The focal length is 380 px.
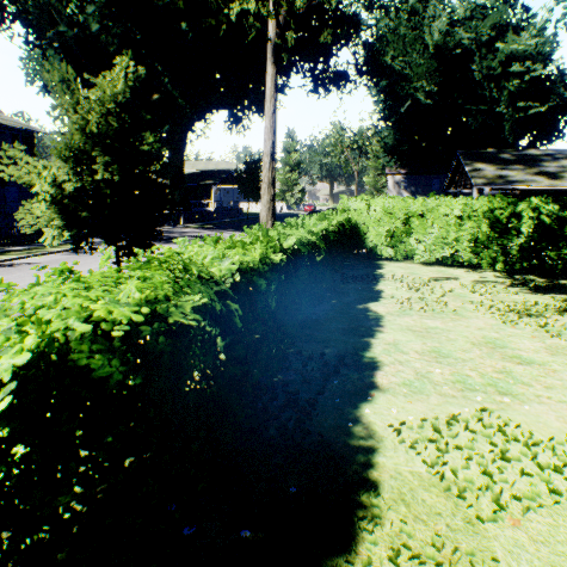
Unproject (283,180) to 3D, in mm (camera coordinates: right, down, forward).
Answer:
(167, -20416, 73812)

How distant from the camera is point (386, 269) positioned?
51.0 feet

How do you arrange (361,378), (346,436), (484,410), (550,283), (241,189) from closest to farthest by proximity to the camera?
1. (346,436)
2. (484,410)
3. (361,378)
4. (550,283)
5. (241,189)

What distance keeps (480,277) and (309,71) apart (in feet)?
113

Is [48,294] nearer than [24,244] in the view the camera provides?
Yes

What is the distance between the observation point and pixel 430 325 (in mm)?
8784

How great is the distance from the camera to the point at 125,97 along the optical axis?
697cm

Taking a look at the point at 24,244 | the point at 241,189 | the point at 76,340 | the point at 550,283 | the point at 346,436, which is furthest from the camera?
the point at 241,189

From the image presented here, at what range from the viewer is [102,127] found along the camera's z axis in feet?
21.0

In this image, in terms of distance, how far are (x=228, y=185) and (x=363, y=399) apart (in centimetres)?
5858

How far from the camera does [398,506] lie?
3762 mm

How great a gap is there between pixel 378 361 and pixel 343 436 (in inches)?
93.0

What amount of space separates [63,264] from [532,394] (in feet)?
21.0

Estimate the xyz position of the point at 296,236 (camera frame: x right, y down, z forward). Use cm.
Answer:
(27, -93, 737)

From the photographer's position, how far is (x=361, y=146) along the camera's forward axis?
59.9m

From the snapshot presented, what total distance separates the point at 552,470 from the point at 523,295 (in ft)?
28.2

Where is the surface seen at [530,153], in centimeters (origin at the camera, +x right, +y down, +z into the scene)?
(1415, -745, 2055)

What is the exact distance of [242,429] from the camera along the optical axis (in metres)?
4.67

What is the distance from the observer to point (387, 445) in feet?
15.2

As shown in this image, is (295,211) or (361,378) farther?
(295,211)

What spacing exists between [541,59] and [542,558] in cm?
4467

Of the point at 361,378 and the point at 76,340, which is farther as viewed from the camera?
the point at 361,378

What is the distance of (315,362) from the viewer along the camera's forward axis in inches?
267
